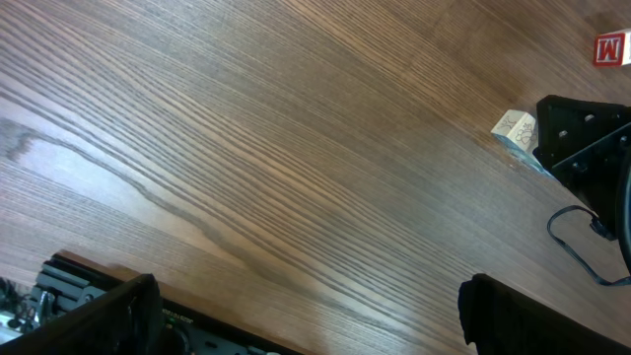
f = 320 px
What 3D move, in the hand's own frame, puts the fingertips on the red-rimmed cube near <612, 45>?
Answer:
0.294 m right, then 0.052 m up, then 0.270 m forward
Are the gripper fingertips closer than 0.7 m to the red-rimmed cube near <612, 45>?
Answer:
yes
